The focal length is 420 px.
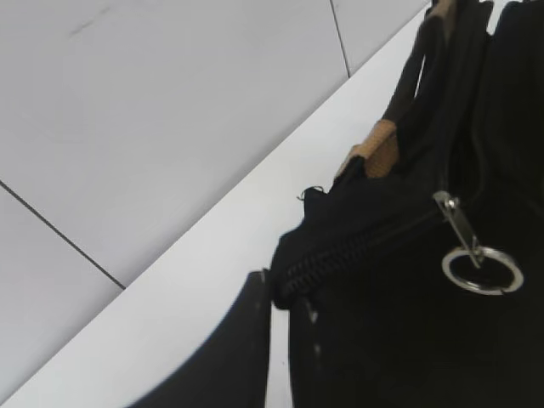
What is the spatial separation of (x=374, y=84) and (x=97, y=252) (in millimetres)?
338

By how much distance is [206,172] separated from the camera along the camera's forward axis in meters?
0.457

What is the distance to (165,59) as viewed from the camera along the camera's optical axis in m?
0.372

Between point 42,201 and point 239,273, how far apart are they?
177 mm

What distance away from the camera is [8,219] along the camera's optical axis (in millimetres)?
341

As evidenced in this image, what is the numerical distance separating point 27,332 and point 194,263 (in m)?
0.164

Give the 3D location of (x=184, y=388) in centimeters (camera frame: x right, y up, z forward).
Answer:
(-1.4, -3.1, 6.6)

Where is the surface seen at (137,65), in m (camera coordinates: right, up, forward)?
(-0.117, 0.108, 0.358)

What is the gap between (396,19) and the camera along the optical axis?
55.5cm

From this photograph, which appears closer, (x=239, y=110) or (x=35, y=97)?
(x=35, y=97)

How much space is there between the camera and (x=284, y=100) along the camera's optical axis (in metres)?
0.492

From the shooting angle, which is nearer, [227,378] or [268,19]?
[227,378]

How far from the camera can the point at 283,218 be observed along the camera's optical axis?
0.399 m

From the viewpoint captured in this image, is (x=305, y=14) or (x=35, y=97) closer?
(x=35, y=97)

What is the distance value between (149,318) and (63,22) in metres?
0.253

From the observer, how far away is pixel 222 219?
42.7 cm

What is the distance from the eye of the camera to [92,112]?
348 millimetres
